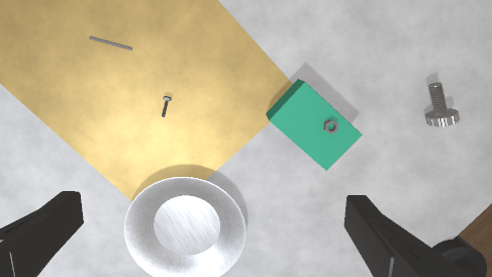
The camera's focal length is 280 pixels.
How should I move — left/right, up/down — so the gripper aims at the driver bit located at column 110, row 42 in inches? Answer in a sentence.
You point straight at the driver bit located at column 110, row 42 after moving 6.6 in to the left and 2.8 in up.
Tell me which is closer to the gripper: the bolt located at column 440, row 109 or the bolt located at column 166, row 104. Answer in a sentence.
Relative to the fingertips, the closer of the bolt located at column 440, row 109 and the bolt located at column 166, row 104 is the bolt located at column 166, row 104.
With respect to the gripper, is the plate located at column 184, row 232 located on the left or on the right? Answer in a sentence.
In the photo, the plate is found to the left of the gripper.
Moving forward 7 in along where it's aimed, does the hand stay short of the box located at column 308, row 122? Return a boolean.
true
Robot, is the nut under 18 in from your finger tips? Return a boolean.
true
